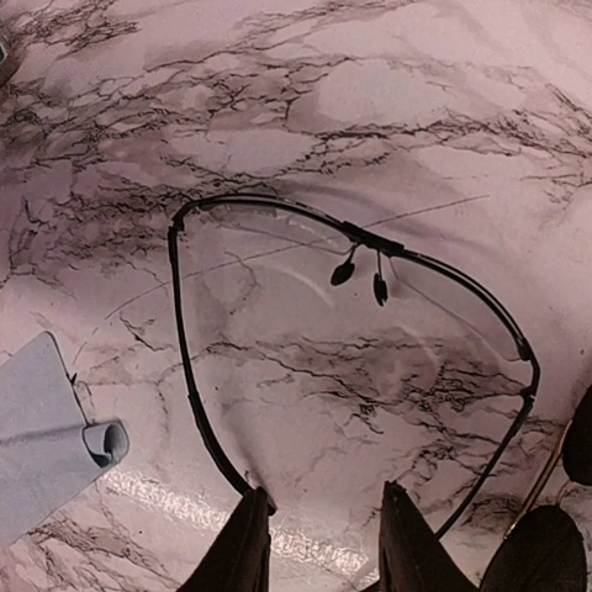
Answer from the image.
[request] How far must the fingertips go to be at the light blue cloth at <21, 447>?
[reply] roughly 18.1 cm
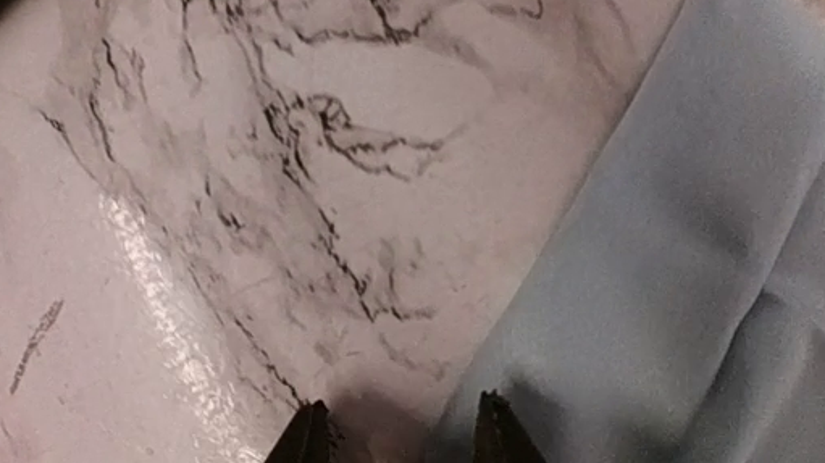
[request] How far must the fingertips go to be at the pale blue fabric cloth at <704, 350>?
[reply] roughly 6.2 cm
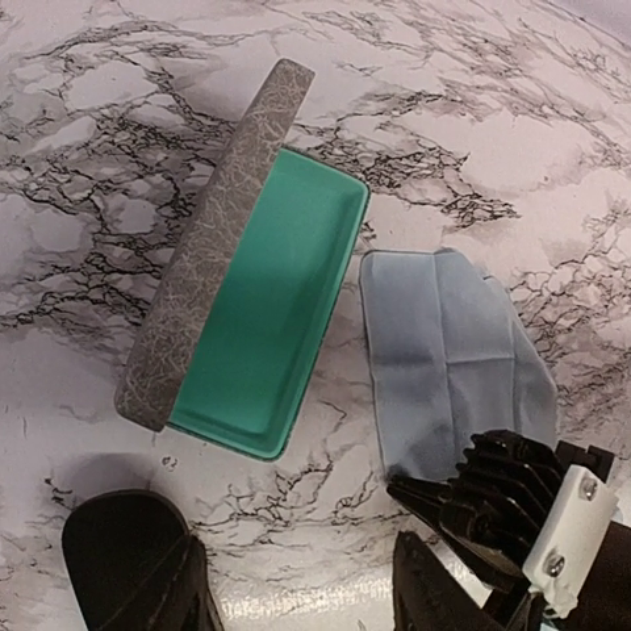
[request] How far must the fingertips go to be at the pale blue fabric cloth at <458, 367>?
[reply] roughly 18.6 cm
